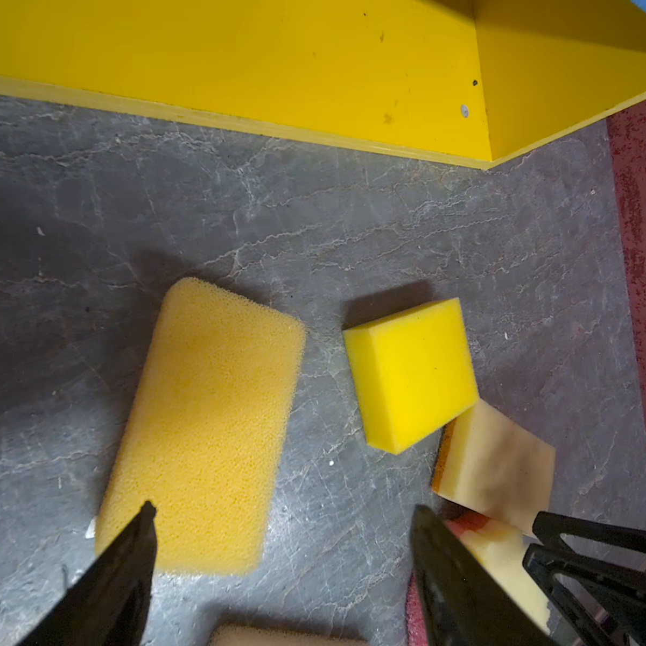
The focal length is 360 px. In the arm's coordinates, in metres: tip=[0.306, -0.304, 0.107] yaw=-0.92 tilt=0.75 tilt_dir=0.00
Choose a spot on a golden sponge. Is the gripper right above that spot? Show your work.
Golden sponge: at (208, 426)
Spot straight below the gripper: (198, 465)
Offset right in the picture ≈ 0.004 m
Offset up in the picture ≈ 0.015 m
Picture right, in the arm's axes = (cos(yaw), sin(yaw)) = (cos(-0.92), sin(-0.92)) = (0.606, -0.796)
Picture up, in the arm's axes = (-sin(yaw), cos(yaw)) = (0.796, 0.606)
Move = offset right * picture right + offset up * picture up = 0.004 * (0.606, -0.796) + 0.015 * (0.796, 0.606) = (0.014, 0.006) m
New position = tip + move = (0.306, -0.304) + (0.014, 0.006) = (0.320, -0.298) m
Length of the move = sqrt(0.014^2 + 0.006^2) = 0.015 m
Lined up (within 0.02 m)? 0.015 < 0.02, so yes
